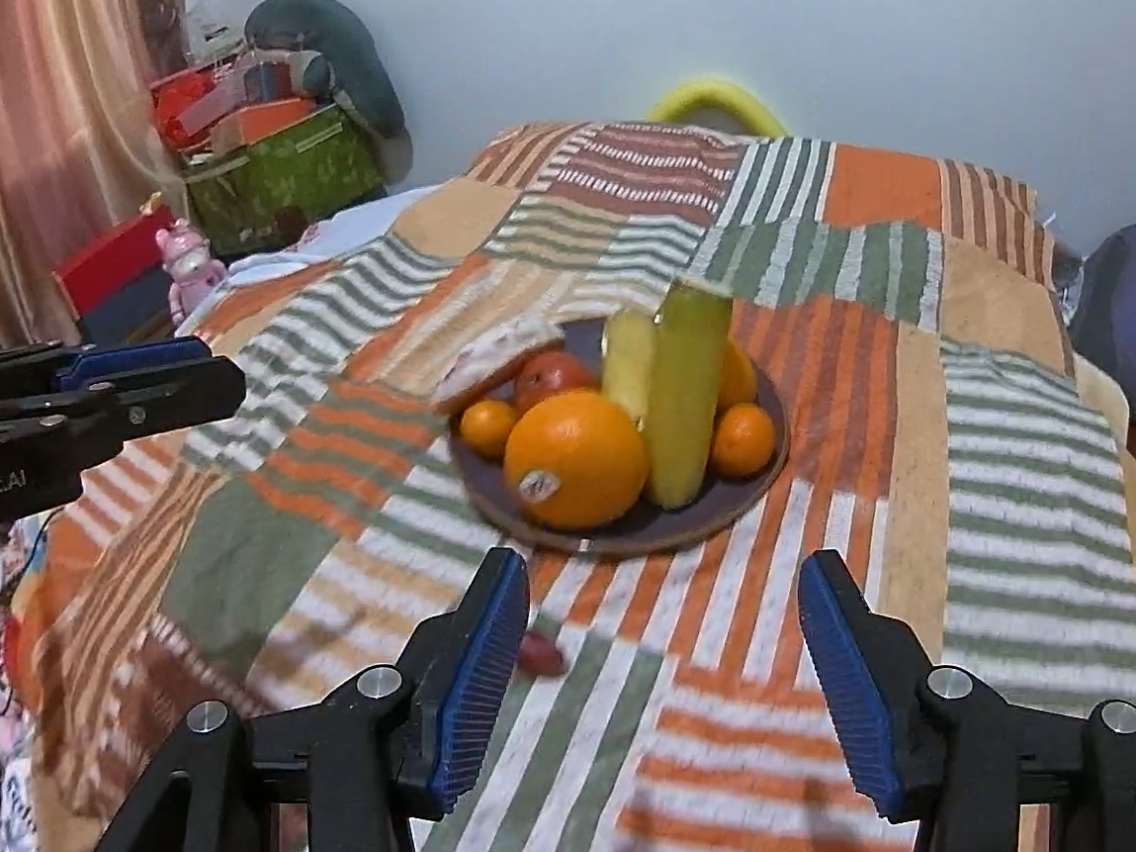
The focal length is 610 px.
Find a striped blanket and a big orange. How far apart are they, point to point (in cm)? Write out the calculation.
Striped blanket: pixel (268, 553), depth ~ 29.0 cm
Big orange: pixel (575, 463), depth ~ 26.4 cm
Offset in the image plane ~ 19.4 cm
Depth offset = 29.0 - 26.4 = 2.6 cm
Straight-line distance = sqrt(offset in the image plane**2 + depth offset**2) = sqrt(19.4**2 + 2.6**2) = 19.6 cm
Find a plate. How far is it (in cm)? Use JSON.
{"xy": [647, 530], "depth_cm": 29.5}
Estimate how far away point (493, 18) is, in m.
1.262
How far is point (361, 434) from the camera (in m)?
0.358
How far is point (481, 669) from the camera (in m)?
0.085
